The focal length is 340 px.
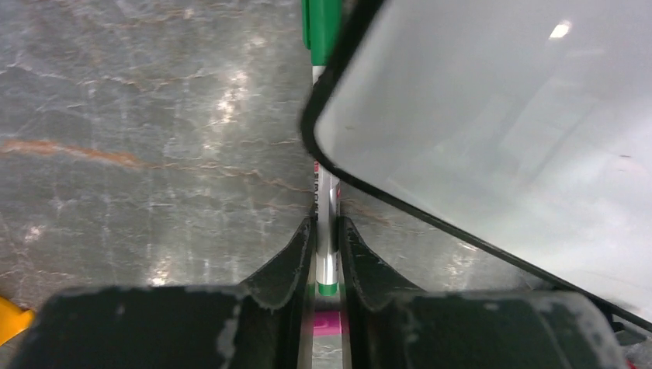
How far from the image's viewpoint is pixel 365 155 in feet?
0.35

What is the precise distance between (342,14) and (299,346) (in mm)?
104

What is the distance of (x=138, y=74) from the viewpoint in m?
0.13

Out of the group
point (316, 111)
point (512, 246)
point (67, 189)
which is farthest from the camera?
point (67, 189)

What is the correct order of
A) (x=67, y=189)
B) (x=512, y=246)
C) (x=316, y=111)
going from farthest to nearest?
(x=67, y=189) > (x=512, y=246) > (x=316, y=111)

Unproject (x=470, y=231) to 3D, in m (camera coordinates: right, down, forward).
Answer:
(0.054, 0.018, 0.125)

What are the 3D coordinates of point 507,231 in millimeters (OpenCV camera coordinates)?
(64, 17, 117)

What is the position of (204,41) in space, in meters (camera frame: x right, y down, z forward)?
(-0.045, -0.053, 0.126)

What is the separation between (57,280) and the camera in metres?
0.16

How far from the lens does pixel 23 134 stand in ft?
0.45

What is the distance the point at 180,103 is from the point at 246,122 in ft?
0.09

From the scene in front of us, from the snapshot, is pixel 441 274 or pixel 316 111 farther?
pixel 441 274

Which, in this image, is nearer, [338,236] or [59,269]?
[338,236]

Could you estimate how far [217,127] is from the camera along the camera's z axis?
0.449ft

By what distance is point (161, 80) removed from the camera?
0.428 feet

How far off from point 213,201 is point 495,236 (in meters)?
0.12

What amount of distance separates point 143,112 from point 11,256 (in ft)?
0.32

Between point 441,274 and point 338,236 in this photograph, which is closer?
point 338,236

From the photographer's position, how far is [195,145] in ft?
0.46

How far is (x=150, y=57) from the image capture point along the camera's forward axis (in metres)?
0.13

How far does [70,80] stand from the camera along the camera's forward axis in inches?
5.13

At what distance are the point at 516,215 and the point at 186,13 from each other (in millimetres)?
135

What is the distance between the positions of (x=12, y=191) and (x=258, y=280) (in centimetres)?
13.3
